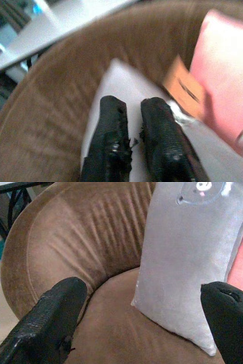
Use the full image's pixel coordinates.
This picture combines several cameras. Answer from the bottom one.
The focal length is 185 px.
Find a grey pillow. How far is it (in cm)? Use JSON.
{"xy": [192, 255], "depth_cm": 38.7}
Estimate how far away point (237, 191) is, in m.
0.33
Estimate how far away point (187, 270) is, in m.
0.40
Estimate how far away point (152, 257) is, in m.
0.46
